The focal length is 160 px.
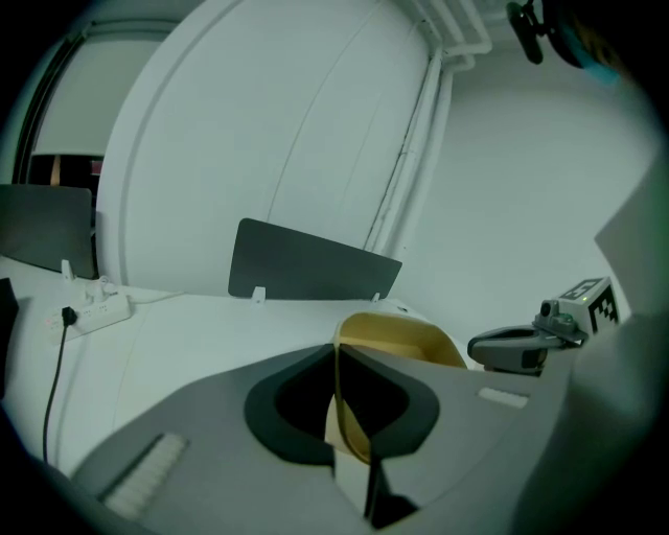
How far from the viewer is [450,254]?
0.790 meters

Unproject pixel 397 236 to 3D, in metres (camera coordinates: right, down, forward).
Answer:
(0.372, -0.182, 0.884)

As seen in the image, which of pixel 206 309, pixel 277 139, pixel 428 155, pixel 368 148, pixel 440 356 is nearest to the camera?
pixel 440 356

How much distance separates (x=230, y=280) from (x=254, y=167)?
0.349 metres

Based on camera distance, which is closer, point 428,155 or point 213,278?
point 213,278

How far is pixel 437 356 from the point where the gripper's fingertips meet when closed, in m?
0.139

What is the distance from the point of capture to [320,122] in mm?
450

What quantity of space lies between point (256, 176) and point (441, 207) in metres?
0.990

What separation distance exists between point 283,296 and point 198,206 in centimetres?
39.3

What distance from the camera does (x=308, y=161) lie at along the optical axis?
19.45 inches

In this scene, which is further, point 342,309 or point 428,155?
point 428,155

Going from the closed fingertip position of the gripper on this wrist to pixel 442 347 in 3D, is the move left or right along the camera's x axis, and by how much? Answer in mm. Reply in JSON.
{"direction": "right", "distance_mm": 124}

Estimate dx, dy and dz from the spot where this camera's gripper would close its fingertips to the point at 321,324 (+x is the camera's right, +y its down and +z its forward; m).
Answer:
(-0.051, 0.132, 0.383)

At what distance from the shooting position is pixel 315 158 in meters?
0.502

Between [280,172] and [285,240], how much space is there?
0.239 m

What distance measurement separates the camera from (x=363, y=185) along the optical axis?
0.665 m

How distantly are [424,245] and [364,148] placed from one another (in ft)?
2.130

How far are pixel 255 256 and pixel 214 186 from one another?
249 mm

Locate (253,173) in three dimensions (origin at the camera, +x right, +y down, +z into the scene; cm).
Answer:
(-25.1, -29.1, 41.6)

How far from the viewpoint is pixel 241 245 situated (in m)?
0.380

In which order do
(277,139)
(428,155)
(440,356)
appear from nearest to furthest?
(440,356), (277,139), (428,155)

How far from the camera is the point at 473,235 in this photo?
704 mm

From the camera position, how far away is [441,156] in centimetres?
81.4

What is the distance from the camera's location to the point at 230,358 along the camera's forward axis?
0.852ft

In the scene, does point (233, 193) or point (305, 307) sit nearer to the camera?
point (233, 193)

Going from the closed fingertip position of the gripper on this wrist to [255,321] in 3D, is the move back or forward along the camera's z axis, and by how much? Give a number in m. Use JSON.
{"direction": "forward", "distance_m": 0.281}

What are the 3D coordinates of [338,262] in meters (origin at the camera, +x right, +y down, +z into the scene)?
(0.013, -0.018, 0.587)
